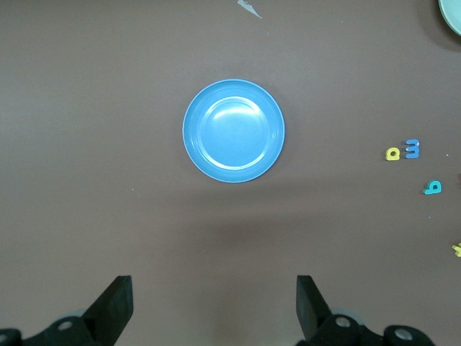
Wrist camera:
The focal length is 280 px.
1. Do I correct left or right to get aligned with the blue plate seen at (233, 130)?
right
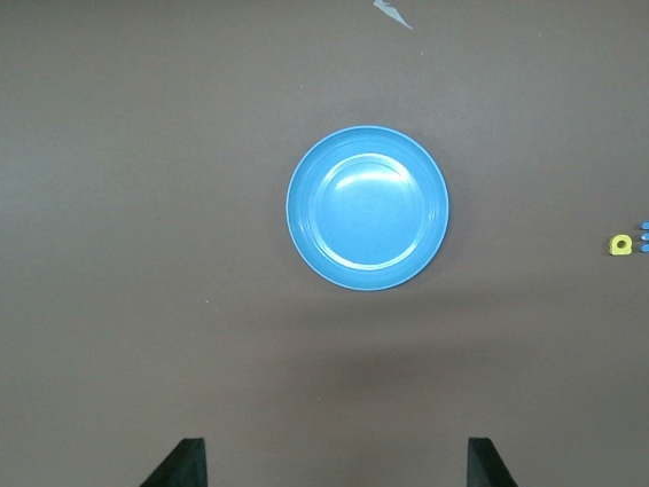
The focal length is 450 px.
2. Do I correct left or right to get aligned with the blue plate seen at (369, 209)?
right
